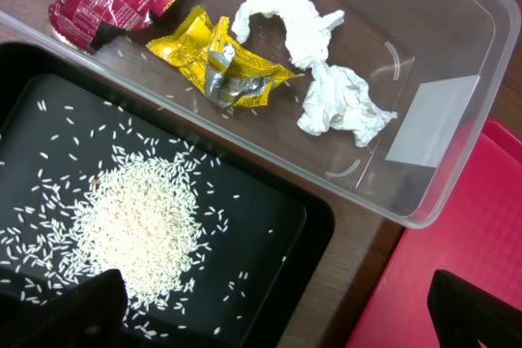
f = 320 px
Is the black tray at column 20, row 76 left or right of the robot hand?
left
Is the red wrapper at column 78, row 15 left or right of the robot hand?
left
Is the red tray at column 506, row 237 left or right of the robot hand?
right
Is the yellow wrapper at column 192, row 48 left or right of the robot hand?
left
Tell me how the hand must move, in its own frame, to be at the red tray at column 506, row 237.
0.273 m to the right, then 0.161 m down, then 0.234 m forward
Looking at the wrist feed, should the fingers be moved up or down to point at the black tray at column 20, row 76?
up
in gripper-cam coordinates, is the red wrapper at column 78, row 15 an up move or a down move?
up
